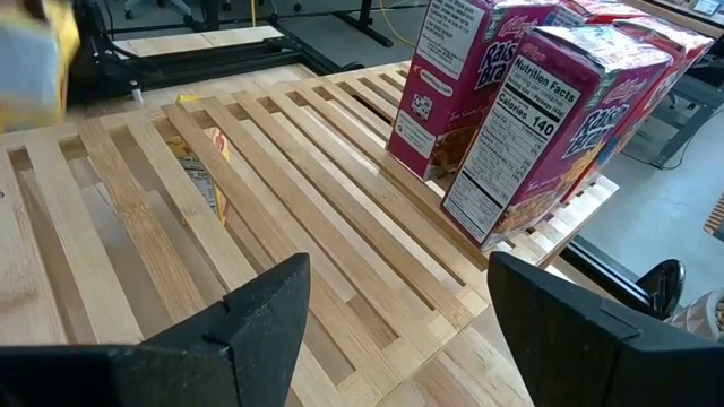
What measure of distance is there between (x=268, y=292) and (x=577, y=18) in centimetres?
24.8

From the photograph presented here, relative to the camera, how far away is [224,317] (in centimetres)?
6.6

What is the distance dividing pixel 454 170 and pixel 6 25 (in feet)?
1.037

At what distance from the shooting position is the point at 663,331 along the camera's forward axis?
61mm

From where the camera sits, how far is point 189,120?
268mm

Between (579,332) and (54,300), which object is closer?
(579,332)

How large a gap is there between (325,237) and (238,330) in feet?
0.497

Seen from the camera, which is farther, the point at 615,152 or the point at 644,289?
the point at 644,289

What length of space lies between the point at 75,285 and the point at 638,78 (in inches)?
10.97

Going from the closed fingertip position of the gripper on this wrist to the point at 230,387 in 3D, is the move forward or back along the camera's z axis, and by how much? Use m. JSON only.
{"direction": "back", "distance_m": 0.051}

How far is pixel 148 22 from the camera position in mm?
2538

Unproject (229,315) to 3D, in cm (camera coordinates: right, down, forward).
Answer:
(-2.5, 2.0, 6.6)

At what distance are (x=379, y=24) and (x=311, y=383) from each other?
3.798 m

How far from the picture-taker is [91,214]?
0.194m

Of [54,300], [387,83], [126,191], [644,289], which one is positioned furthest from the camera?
[644,289]

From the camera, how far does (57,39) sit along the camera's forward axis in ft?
0.872

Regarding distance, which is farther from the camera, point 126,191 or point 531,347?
point 126,191

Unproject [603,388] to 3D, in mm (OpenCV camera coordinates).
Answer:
(40, 31, 61)

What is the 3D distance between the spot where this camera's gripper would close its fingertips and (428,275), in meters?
0.104

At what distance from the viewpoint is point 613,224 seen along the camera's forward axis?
6.264ft

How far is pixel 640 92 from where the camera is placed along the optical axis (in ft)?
0.608

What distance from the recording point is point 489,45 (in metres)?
0.200

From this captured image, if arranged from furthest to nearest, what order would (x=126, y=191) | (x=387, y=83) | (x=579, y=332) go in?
1. (x=387, y=83)
2. (x=126, y=191)
3. (x=579, y=332)

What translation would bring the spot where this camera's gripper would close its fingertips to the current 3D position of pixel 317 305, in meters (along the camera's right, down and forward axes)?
(-0.036, 0.031, 0.071)

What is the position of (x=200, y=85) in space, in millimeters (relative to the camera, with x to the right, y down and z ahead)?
(-284, -203, 615)

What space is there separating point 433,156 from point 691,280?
2119 millimetres

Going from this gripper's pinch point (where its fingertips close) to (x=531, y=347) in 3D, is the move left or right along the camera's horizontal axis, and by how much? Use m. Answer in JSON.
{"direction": "right", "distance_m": 0.027}
